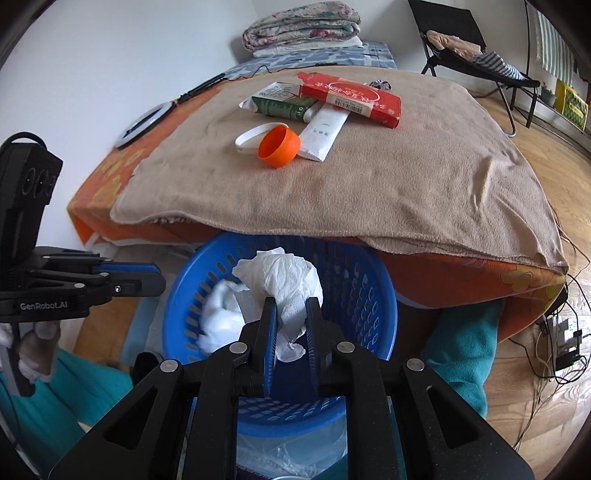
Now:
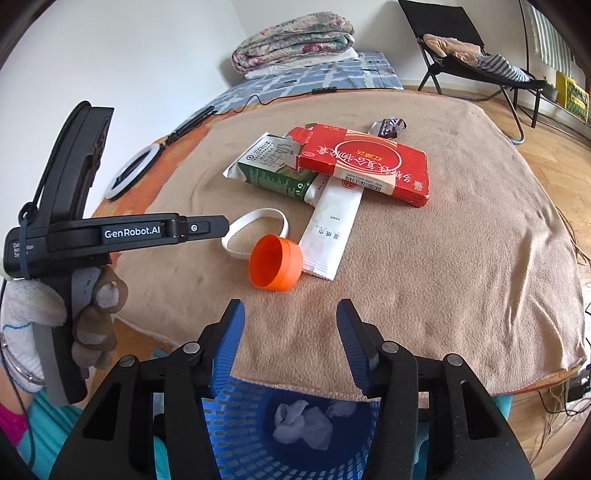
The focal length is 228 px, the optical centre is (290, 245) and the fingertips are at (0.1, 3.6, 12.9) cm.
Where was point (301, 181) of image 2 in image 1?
[302, 106]
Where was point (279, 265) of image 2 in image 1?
[282, 143]
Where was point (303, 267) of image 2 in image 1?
[300, 149]
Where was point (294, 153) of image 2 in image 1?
[298, 84]
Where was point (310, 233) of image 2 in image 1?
[306, 132]
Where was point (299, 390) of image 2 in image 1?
[292, 232]
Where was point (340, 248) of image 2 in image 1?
[328, 142]
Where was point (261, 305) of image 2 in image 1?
[264, 177]
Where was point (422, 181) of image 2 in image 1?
[395, 110]
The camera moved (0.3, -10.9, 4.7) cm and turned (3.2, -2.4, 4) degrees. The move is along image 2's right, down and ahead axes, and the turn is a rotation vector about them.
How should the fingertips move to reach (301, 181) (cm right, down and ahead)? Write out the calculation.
Same point in image 1: (302, 106)
Lens distortion: too large to triangulate
Depth ~ 23.2 cm
Right of the camera ~ 1.2 cm
Down from the camera ~ -6.8 cm
From the fingertips = (right, down, depth) - fingertips = (1.2, -6.8, 23.2) - (0.1, 3.6, 12.9) = (1.1, -10.4, 10.3) cm
Between the fingers? no
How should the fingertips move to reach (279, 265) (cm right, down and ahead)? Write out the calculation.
Same point in image 1: (282, 143)
Lens distortion: too large to triangulate
Depth ~ 17.9 cm
Right of the camera = (x - centre x) * depth / focal length = (279 - 290) * 17.9 / 228 = -0.9 cm
Down from the camera = (y - centre y) * depth / focal length = (265 - 245) * 17.9 / 228 = 1.6 cm
From the fingertips = (right, down, depth) - fingertips = (-0.9, 1.6, 17.9) - (0.1, 3.6, 12.9) = (-1.0, -2.0, 5.0) cm
Between the fingers? no
